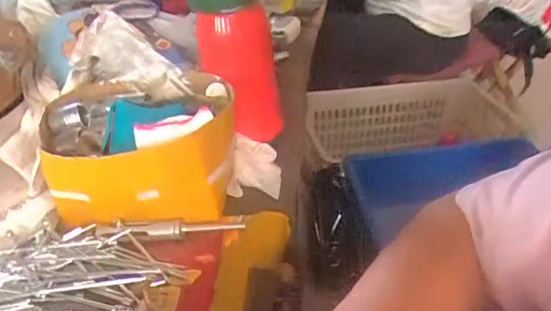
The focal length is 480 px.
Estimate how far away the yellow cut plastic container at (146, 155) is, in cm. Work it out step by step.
Endpoints: (41, 149), (234, 149)
Actual span ~ 19.0 cm
Apparent span = 234 - 41 = 193 px
Depth = focal length * actual span / apparent span = 480 * 19.0 / 193 = 47.3 cm
